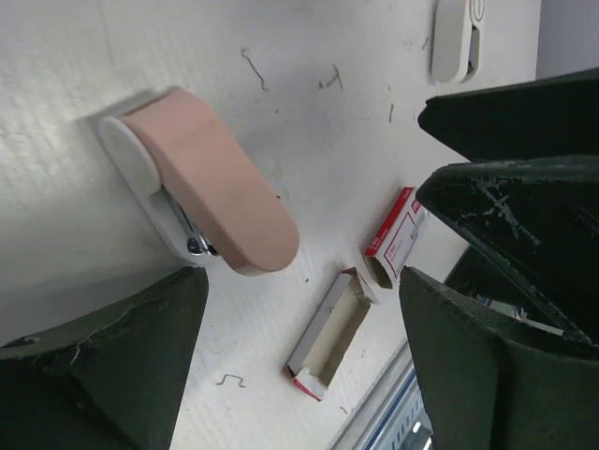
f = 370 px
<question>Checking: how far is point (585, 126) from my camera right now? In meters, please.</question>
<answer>0.142 m</answer>
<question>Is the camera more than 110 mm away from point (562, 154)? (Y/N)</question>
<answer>Y</answer>
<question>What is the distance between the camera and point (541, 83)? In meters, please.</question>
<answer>0.140 m</answer>
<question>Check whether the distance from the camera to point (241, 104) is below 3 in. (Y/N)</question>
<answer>N</answer>
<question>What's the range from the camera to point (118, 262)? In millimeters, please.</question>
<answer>128 mm</answer>
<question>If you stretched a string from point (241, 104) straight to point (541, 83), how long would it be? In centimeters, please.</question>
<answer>12.0 cm</answer>
